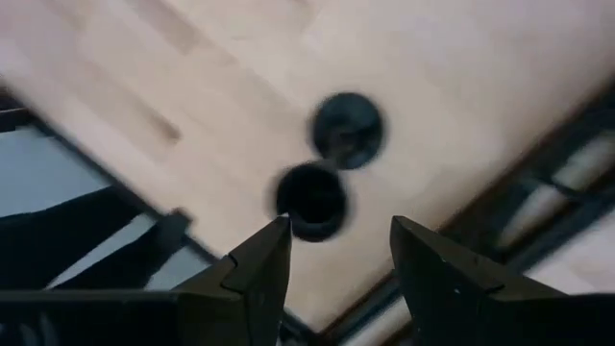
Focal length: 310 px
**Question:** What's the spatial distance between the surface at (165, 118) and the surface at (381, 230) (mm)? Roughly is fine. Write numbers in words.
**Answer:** Two hundred forty-six millimetres.

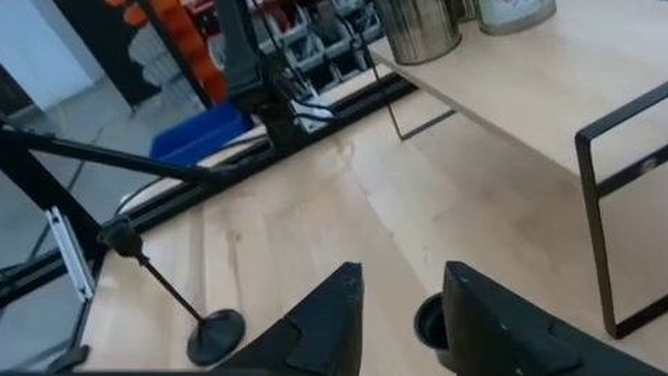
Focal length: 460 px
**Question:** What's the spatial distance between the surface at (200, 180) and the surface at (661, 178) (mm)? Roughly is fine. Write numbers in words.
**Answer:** Six hundred thirty-three millimetres.

